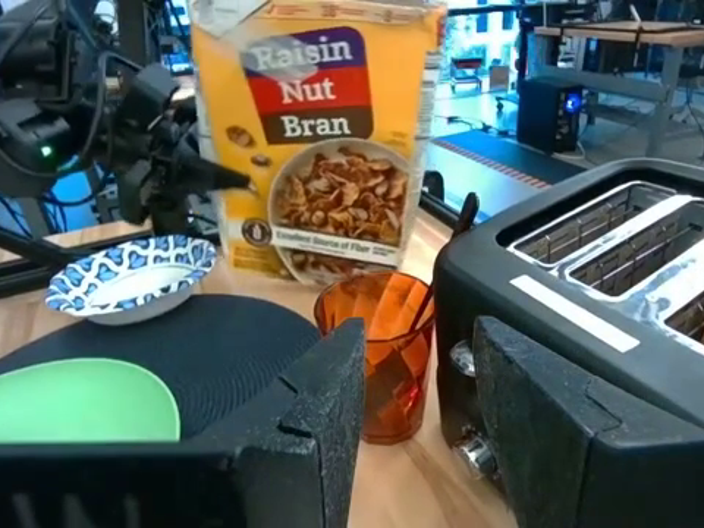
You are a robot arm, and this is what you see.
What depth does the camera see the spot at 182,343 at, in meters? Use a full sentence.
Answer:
Looking through the camera, the spot at 182,343 is about 0.510 m away.
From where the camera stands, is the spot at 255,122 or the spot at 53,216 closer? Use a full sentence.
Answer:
Between the spot at 255,122 and the spot at 53,216, the one closer to the camera is the spot at 255,122.
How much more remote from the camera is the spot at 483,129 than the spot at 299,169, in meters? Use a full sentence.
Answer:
Along the viewing axis, the spot at 483,129 lies beyond the spot at 299,169 by 3.689 m.
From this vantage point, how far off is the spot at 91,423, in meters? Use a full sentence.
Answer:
The photo places the spot at 91,423 at a depth of 0.405 m.
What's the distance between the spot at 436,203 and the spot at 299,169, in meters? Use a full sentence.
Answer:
The Euclidean distance from the spot at 436,203 to the spot at 299,169 measures 0.316 m.
